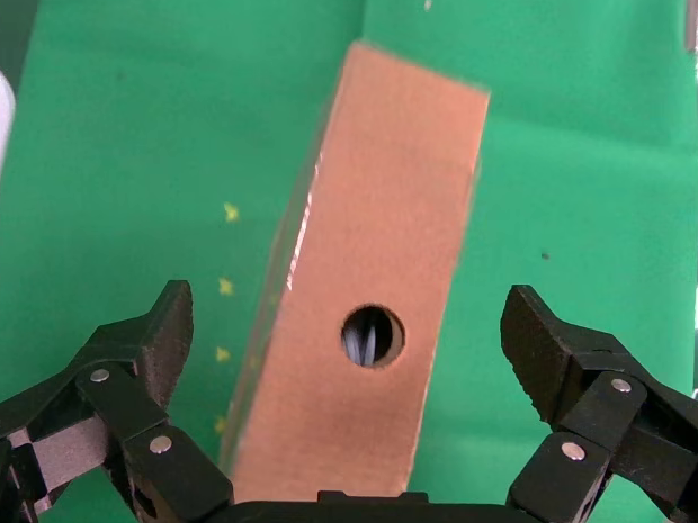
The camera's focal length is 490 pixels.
Could you estimate how far pixel x=609, y=221 is from the camera (inches)? Digits only.
17.4
what is distance of pixel x=87, y=118 to the camera
In inches, please. Digits only.
15.0
Estimate how far from the lens pixel x=204, y=126 is. In inches, please. Digits only.
15.6
What depth does the camera see pixel x=87, y=207 at (inches)? Digits only.
14.7
Guess how far pixel x=203, y=68 is from the lens. In inches, please. Digits only.
15.9
